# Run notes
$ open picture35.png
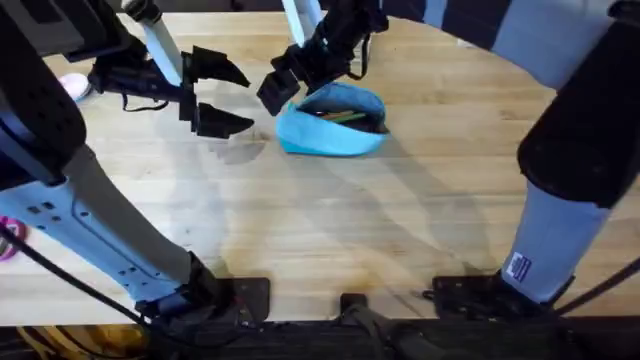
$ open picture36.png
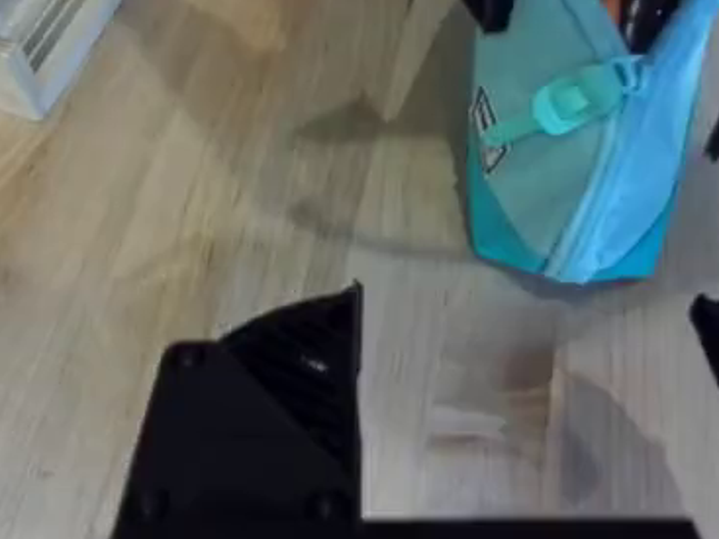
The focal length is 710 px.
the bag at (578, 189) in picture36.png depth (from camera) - 9.9 in.
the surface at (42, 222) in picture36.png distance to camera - 11.7 in.
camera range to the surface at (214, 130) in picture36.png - 12.7 in.
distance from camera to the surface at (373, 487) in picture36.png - 10.4 in.
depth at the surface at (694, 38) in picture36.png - 9.3 in.
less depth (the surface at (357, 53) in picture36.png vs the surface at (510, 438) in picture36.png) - The surface at (510, 438) in picture36.png.
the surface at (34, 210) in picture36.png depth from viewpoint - 11.7 in.
